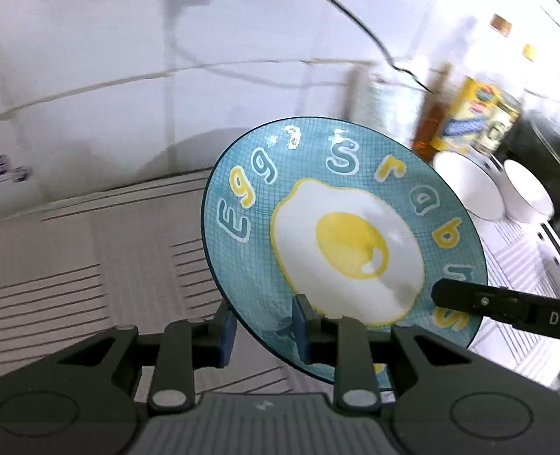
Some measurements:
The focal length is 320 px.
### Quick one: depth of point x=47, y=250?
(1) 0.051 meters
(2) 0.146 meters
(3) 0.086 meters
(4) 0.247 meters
4

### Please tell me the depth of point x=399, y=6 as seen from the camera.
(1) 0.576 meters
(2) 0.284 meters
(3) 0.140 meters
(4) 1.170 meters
2

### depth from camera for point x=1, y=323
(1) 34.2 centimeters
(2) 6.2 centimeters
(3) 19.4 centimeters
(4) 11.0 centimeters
3

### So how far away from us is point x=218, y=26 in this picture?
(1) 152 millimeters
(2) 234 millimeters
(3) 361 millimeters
2

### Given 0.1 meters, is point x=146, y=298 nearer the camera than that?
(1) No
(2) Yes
1

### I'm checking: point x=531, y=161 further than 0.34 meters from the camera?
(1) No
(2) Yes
2

